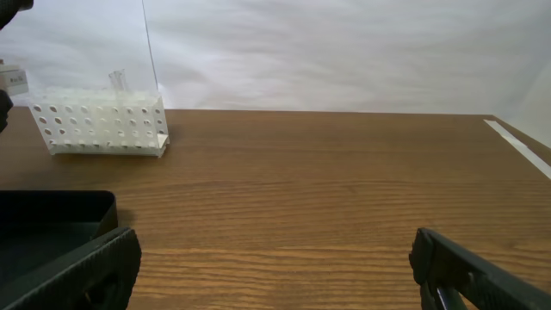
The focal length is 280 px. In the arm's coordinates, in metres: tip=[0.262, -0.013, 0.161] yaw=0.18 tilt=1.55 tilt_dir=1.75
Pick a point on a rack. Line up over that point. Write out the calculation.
Rack: at (98, 120)
Where the gripper would land: below the picture
Offset right in the picture ≈ -0.270 m
Offset up in the picture ≈ 0.324 m
Picture right, in the arm's axes = (cos(yaw), sin(yaw)) = (cos(0.18), sin(0.18)) = (0.984, 0.179)
Picture up, in the arm's axes = (-sin(yaw), cos(yaw)) = (-0.179, 0.984)
Move = offset right × picture right + offset up × picture up = -0.270 × (0.984, 0.179) + 0.324 × (-0.179, 0.984) = (-0.324, 0.270) m
Goal = tip + move = (0.262, -0.013) + (-0.324, 0.270) = (-0.062, 0.257) m
Length of the move = √((-0.324)² + 0.270²) = 0.422 m
Already lined up (within 0.02 m)? 0.422 ≥ 0.02, so no
